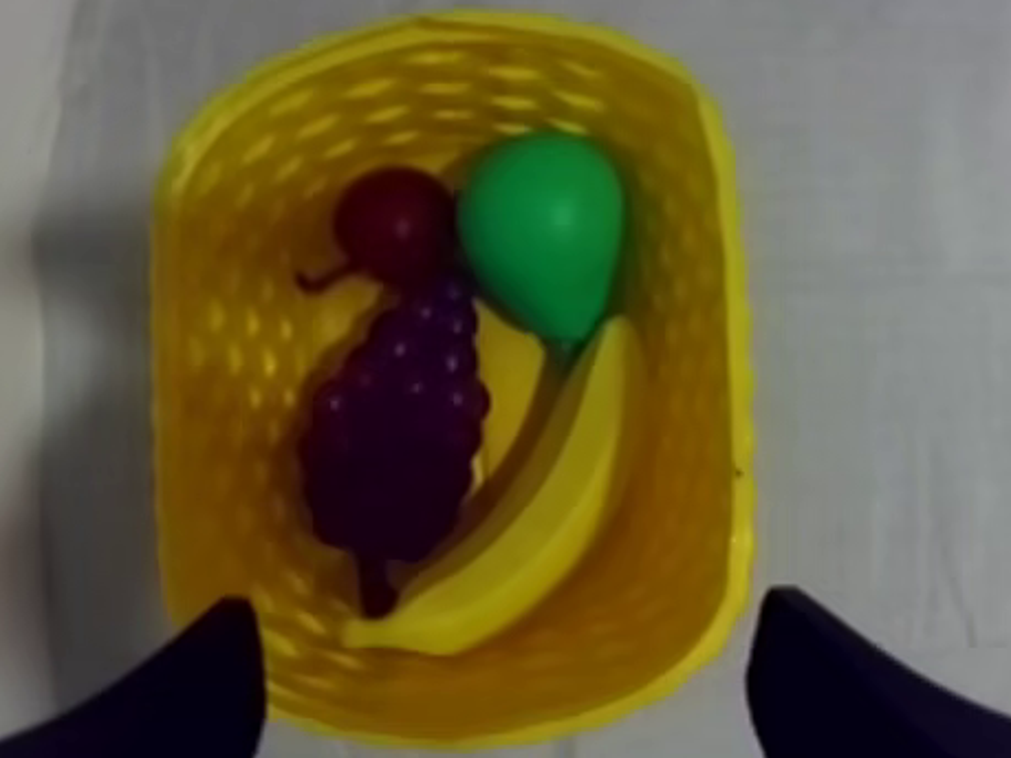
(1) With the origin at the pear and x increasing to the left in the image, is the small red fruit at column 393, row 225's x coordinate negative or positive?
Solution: Positive.
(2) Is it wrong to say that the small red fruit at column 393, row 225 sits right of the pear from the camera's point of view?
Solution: Yes.
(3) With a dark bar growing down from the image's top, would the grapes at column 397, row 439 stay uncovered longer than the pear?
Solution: Yes.
